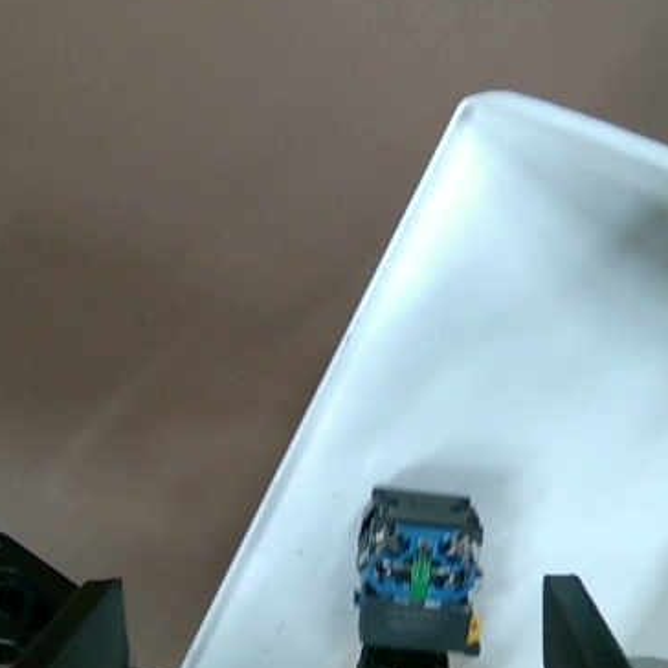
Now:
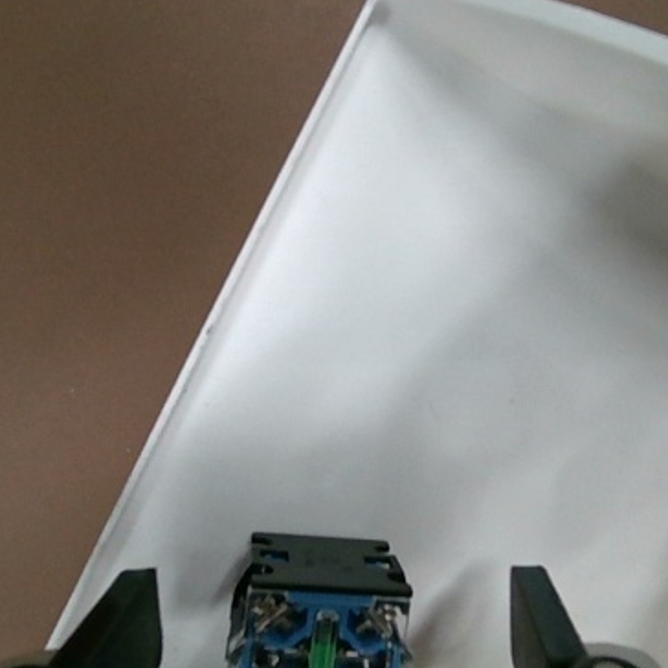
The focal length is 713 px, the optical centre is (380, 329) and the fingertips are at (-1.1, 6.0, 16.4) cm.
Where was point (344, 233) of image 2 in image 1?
[443, 276]
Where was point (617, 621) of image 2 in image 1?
[647, 560]
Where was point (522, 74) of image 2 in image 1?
[574, 156]
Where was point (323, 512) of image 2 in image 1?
[428, 473]
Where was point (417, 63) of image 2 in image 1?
[495, 144]
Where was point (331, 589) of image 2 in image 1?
[428, 524]
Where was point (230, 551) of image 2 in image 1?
[360, 495]
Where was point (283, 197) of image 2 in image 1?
[398, 246]
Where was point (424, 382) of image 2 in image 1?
[502, 377]
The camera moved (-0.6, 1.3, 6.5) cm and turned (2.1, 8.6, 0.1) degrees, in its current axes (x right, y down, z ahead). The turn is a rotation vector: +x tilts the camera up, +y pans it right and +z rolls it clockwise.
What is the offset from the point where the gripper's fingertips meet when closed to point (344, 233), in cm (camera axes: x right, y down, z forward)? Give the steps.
In image 1: (443, 276)
Lens distortion: small
With the camera's turn undone = (443, 276) rotated by (-2.1, -8.6, -0.1) degrees = (336, 302)
Disparity in y = 302 - 233 = 69 px
Pixels from centre = 302 - 329 = -27 px
Depth = (focal length * move down - pixels from centre * move ahead) / disparity = (713 * 1.3 - (-27) * 6.5) / 69 = (926.9 - (-175.5)) / 69 = 1102.4 / 69 = 16.0 cm
Right of the camera = (x - centre x) * depth / focal length = (344 - 380) * 16.0 / 713 = -0.8 cm
Down from the camera = (y - centre y) * depth / focal length = (233 - 329) * 16.0 / 713 = -2.2 cm
From the fingertips = (right, down, depth) - fingertips = (-0.8, -2.2, 16.0) - (-1.1, 6.0, 16.4) = (0.3, -8.2, -0.4) cm
Between the fingers? no
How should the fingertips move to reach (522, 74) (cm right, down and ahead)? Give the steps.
In image 1: (574, 156)
Lens distortion: small
With the camera's turn undone = (574, 156) rotated by (-2.1, -8.6, -0.1) degrees = (461, 188)
Disparity in y = 188 - 74 = 114 px
Pixels from centre = 188 - 329 = -141 px
Depth = (focal length * move down - pixels from centre * move ahead) / disparity = (713 * 1.3 - (-141) * 6.5) / 114 = (926.9 - (-916.5)) / 114 = 1843.4 / 114 = 16.2 cm
Right of the camera = (x - centre x) * depth / focal length = (522 - 380) * 16.2 / 713 = 3.2 cm
Down from the camera = (y - centre y) * depth / focal length = (74 - 329) * 16.2 / 713 = -5.8 cm
From the fingertips = (right, down, depth) - fingertips = (3.2, -5.8, 16.2) - (-1.1, 6.0, 16.4) = (4.3, -11.8, -0.2) cm
Between the fingers? no
